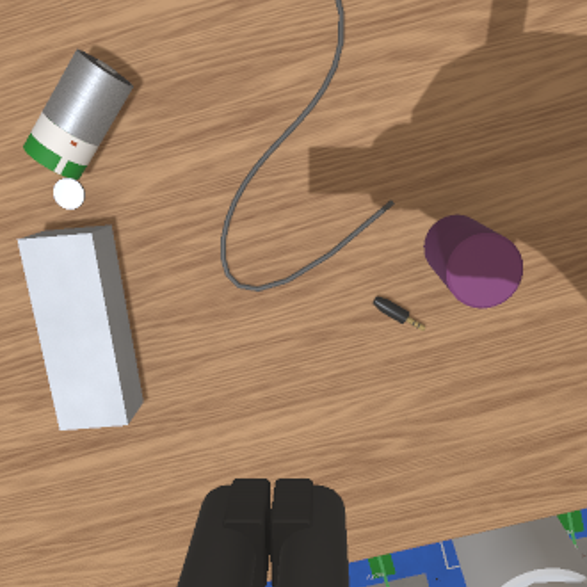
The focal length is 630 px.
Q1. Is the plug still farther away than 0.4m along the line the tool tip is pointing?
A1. No

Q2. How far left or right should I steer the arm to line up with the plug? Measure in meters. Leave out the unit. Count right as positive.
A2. 0.06

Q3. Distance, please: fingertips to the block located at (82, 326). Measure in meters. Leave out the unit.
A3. 0.27

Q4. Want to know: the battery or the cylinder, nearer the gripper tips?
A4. cylinder

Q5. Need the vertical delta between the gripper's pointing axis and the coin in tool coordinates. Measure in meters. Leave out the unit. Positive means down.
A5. -0.03

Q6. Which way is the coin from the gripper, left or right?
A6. left

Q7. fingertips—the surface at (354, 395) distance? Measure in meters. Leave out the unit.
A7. 0.28

